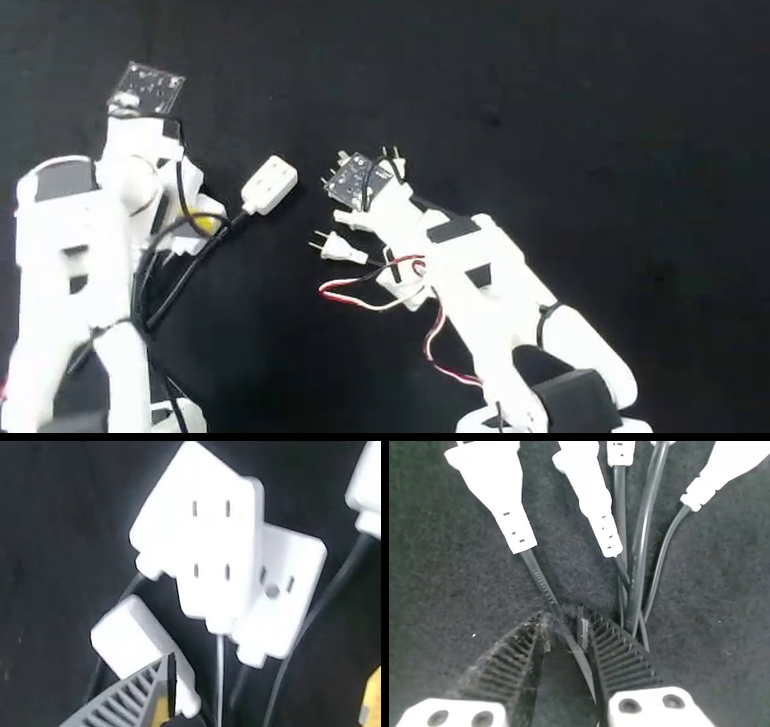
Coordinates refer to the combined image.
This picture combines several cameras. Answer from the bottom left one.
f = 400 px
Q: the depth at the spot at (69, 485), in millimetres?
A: 195 millimetres
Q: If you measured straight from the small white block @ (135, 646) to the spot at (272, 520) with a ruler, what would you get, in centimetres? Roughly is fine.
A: 8 centimetres
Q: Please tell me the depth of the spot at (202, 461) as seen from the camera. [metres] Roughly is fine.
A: 0.16 metres
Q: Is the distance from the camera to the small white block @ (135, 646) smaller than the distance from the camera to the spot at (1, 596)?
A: yep
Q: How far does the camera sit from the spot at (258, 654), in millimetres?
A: 170 millimetres
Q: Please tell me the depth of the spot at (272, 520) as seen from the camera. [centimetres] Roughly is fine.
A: 18 centimetres
